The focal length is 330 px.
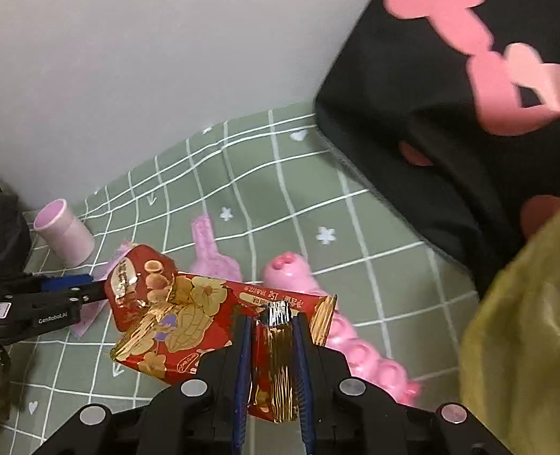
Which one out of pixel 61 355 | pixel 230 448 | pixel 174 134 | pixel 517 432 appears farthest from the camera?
pixel 174 134

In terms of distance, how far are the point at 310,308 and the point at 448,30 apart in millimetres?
200

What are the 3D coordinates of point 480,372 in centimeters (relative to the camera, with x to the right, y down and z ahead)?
(11.1, 7.8, 14.5)

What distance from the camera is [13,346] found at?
25.8 cm

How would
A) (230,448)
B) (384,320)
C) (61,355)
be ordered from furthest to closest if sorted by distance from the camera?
1. (61,355)
2. (384,320)
3. (230,448)

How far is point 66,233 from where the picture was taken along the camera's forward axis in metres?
0.31

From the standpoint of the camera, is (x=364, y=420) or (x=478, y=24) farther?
(x=478, y=24)

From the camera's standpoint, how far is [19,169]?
14.28 inches

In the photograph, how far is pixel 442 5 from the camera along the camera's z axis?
6.65 inches

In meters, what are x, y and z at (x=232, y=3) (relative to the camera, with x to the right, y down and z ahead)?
(-0.040, -0.199, 0.242)

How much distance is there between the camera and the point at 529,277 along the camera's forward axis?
14.6 centimetres

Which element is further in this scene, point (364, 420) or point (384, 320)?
point (384, 320)

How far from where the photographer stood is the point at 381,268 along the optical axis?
0.773ft

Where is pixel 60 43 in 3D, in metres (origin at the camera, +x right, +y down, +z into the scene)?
(-0.227, -0.197, 0.252)

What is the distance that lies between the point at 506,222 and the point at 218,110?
0.942ft

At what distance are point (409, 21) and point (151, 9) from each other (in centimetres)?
22.2

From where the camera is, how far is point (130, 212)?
364mm

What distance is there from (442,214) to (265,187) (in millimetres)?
144

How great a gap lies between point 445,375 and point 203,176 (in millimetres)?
276

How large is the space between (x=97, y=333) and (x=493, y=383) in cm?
30.8

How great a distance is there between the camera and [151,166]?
35.8 cm

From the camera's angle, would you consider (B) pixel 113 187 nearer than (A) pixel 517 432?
No

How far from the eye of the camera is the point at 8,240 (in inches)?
12.51
